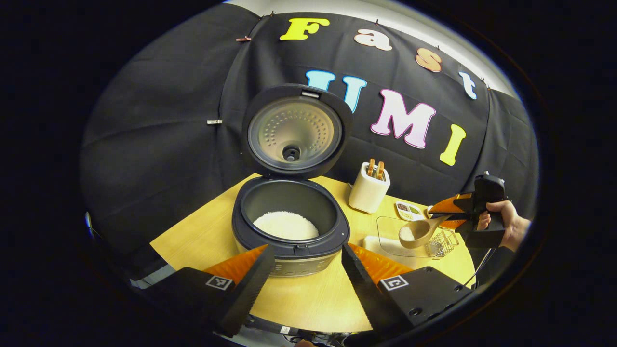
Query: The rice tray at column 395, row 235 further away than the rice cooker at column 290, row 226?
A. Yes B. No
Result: A
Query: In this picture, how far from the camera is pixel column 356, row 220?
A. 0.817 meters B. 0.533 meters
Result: B
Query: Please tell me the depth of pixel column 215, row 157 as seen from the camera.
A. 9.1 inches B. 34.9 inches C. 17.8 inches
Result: B
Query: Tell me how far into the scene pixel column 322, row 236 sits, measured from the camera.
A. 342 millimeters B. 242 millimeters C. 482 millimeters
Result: B
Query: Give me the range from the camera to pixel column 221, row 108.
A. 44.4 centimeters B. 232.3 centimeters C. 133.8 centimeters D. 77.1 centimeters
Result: D
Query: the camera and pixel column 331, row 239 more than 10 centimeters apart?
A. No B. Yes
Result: B
